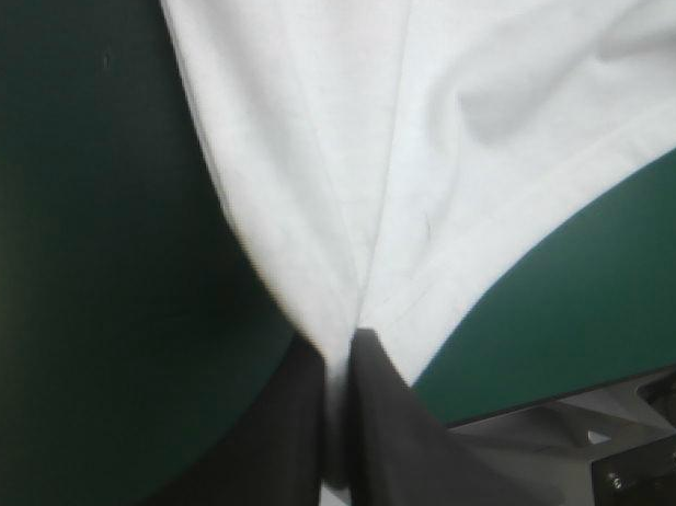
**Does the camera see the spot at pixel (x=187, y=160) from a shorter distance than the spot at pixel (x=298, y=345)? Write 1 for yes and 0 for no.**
0

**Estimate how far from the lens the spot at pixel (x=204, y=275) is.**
The spot at pixel (x=204, y=275) sits about 206 mm away.

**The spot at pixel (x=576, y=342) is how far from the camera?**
The depth is 252 mm.

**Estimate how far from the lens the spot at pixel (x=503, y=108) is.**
The spot at pixel (x=503, y=108) sits about 221 mm away.

